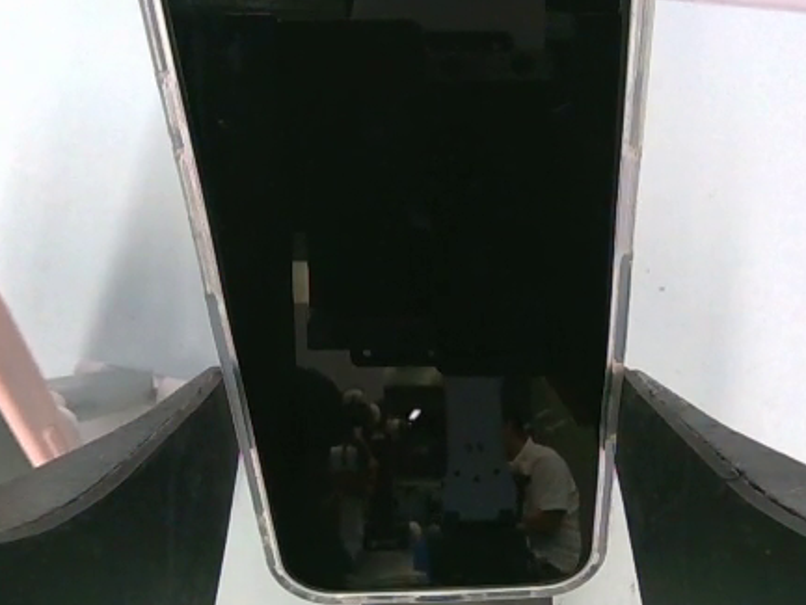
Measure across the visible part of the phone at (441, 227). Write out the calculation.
Real size: about 7.3 cm
Endpoints: (192, 227), (631, 227)
Apparent size = 631 - 192 = 439 px
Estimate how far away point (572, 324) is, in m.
0.130
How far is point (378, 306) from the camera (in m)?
0.128
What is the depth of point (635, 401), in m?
0.130
